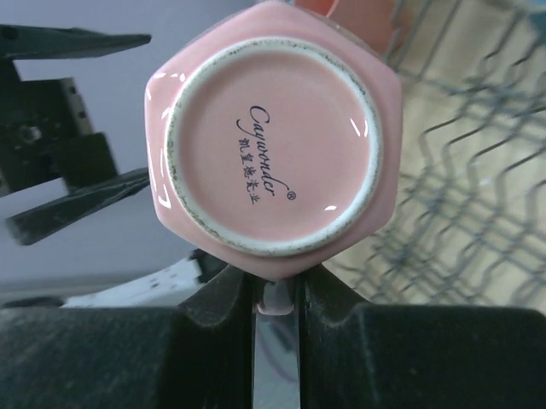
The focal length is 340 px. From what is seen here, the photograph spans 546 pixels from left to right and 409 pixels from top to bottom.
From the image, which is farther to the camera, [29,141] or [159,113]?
[29,141]

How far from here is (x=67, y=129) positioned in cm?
26.6

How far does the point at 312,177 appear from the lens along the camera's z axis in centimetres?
7.6

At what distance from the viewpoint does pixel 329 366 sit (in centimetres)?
5.8

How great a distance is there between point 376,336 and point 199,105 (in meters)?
0.059

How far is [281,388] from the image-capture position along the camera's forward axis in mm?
586

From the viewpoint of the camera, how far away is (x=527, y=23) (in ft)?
1.012

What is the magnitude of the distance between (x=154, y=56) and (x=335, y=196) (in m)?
0.634

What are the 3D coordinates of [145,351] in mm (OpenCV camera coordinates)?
(-13, 14, 33)

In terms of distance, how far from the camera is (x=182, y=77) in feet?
0.243

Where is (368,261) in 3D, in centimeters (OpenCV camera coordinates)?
(12.1, 7.0, 44.8)

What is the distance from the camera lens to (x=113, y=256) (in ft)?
2.541

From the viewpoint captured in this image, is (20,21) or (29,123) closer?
(29,123)

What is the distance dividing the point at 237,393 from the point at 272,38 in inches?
3.09

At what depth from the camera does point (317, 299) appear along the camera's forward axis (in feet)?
0.265

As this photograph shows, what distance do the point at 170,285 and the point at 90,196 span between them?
0.923 ft
